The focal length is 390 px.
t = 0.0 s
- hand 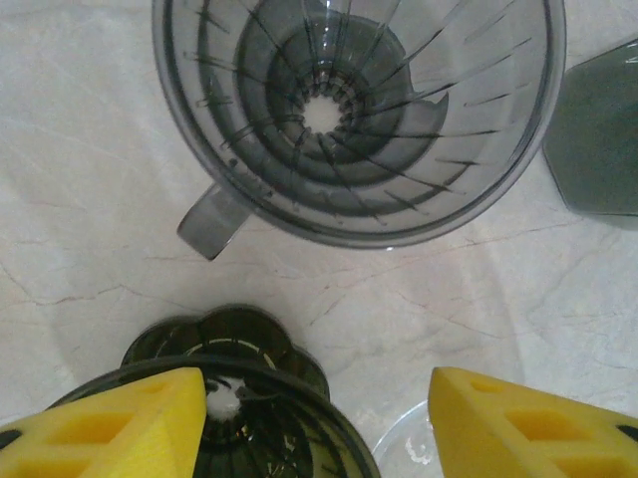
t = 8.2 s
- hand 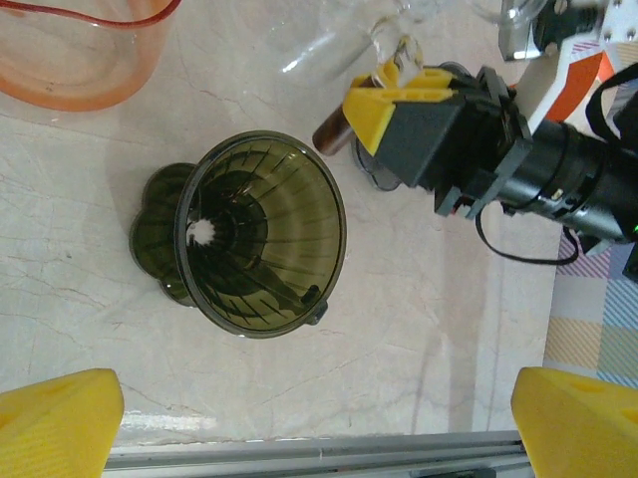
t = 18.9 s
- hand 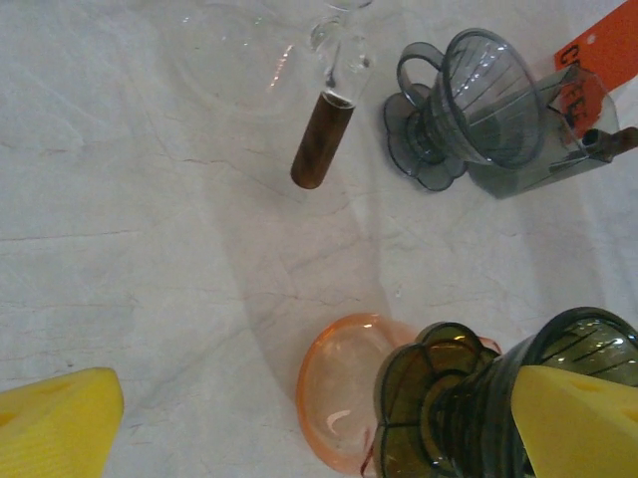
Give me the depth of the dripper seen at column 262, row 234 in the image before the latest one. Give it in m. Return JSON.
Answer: {"estimate_m": 0.255}
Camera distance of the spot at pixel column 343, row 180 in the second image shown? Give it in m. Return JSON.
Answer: {"estimate_m": 0.351}
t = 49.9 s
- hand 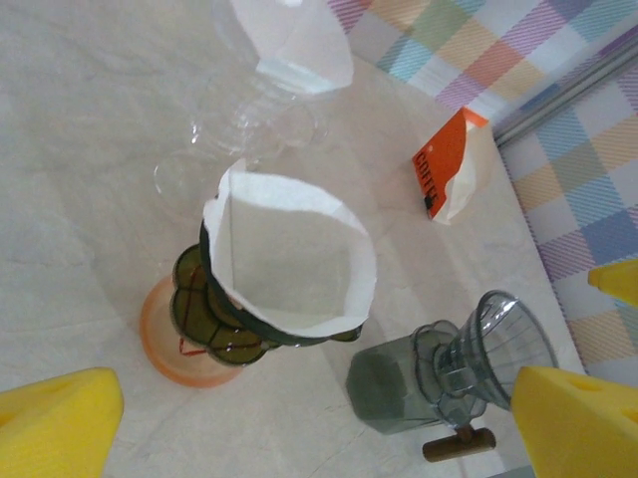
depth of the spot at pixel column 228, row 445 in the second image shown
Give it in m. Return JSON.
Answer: {"estimate_m": 0.282}
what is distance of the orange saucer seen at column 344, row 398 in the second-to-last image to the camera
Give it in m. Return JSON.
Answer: {"estimate_m": 0.269}
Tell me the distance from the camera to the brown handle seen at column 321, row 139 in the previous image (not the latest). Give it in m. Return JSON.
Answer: {"estimate_m": 0.220}
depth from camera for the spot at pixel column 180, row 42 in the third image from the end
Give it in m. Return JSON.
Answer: {"estimate_m": 0.248}
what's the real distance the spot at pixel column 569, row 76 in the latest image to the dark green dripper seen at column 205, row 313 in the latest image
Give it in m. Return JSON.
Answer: {"estimate_m": 0.955}
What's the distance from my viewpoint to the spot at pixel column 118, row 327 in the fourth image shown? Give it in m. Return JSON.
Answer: {"estimate_m": 0.311}
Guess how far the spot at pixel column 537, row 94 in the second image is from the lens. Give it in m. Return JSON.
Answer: {"estimate_m": 0.208}
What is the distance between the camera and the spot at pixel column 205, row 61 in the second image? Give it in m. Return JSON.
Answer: {"estimate_m": 0.259}
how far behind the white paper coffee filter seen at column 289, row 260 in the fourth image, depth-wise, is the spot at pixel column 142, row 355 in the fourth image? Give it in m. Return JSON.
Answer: {"estimate_m": 0.051}
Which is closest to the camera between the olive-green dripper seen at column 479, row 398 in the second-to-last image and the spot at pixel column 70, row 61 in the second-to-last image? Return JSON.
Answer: {"estimate": "olive-green dripper seen at column 479, row 398 in the second-to-last image"}
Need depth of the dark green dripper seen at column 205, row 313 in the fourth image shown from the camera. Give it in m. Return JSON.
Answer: {"estimate_m": 0.259}
